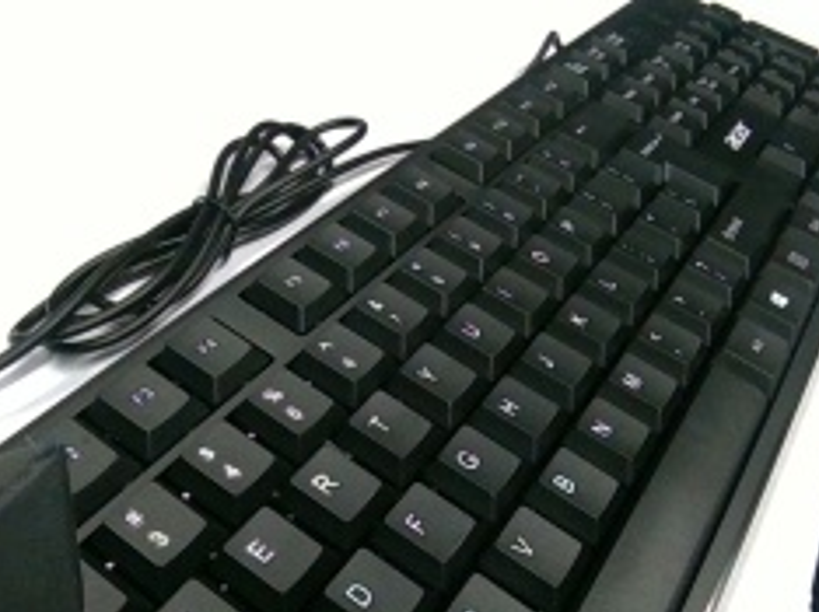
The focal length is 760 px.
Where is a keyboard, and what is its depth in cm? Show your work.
Location: (421, 463)
Endpoints: (144, 343), (722, 577)
Size in the image = √((722 − 144)² + (577 − 343)²) = 624 px
Actual size ≈ 13.0 cm
Distance from the camera = focal length × actual size / size in the image = 760 × 13.0 / 624 = 15.8 cm
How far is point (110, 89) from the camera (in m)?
0.264
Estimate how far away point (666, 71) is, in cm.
28.7
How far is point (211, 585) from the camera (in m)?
0.133
